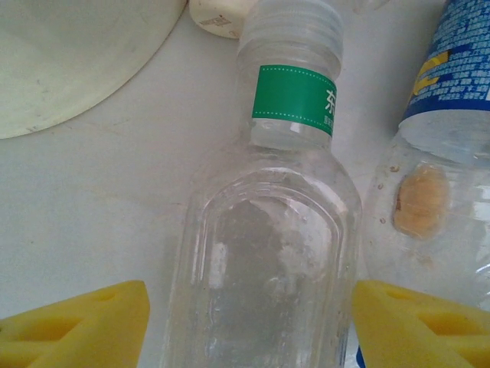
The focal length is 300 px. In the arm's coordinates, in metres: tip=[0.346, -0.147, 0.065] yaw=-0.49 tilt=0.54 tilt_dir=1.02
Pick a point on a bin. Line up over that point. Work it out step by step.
Bin: at (69, 53)
Spot straight below the gripper: (250, 295)
Error right in the picture ≈ -0.058 m
Error up in the picture ≈ 0.078 m
Picture right, in the arm's axes = (cos(yaw), sin(yaw)) = (cos(-0.49), sin(-0.49)) = (0.882, -0.471)
Picture up, in the arm's axes = (-sin(yaw), cos(yaw)) = (0.471, 0.882)
Move = error right · picture right + error up · picture up = -0.058 · (0.882, -0.471) + 0.078 · (0.471, 0.882) = (-0.014, 0.096) m
Target = tip + move = (0.346, -0.147) + (-0.014, 0.096) = (0.332, -0.051) m
Distance to move = √((-0.014)² + 0.096²) = 0.097 m
Lined up to begin with (within 0.02 m)? 0.097 ≥ 0.02, so no
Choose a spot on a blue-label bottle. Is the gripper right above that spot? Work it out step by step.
Blue-label bottle: at (452, 69)
Spot straight below the gripper: (250, 295)
Error right in the picture ≈ 0.070 m
Error up in the picture ≈ 0.073 m
Picture right, in the arm's axes = (cos(yaw), sin(yaw)) = (cos(-0.49), sin(-0.49)) = (0.882, -0.471)
Picture up, in the arm's axes = (-sin(yaw), cos(yaw)) = (0.471, 0.882)
Move = error right · picture right + error up · picture up = 0.070 · (0.882, -0.471) + 0.073 · (0.471, 0.882) = (0.096, 0.031) m
Target = tip + move = (0.346, -0.147) + (0.096, 0.031) = (0.442, -0.116) m
Distance to move = √(0.096² + 0.031²) = 0.101 m
Lined up (within 0.02 m)? 0.101 ≥ 0.02, so no
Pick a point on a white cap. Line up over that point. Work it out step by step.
White cap: at (222, 14)
Spot straight below the gripper: (250, 295)
Error right in the picture ≈ -0.010 m
Error up in the picture ≈ 0.108 m
Picture right, in the arm's axes = (cos(yaw), sin(yaw)) = (cos(-0.49), sin(-0.49)) = (0.882, -0.471)
Picture up, in the arm's axes = (-sin(yaw), cos(yaw)) = (0.471, 0.882)
Move = error right · picture right + error up · picture up = -0.010 · (0.882, -0.471) + 0.108 · (0.471, 0.882) = (0.042, 0.100) m
Target = tip + move = (0.346, -0.147) + (0.042, 0.100) = (0.388, -0.047) m
Distance to move = √(0.042² + 0.100²) = 0.108 m
Lined up to begin with (within 0.02 m)? 0.108 ≥ 0.02, so no
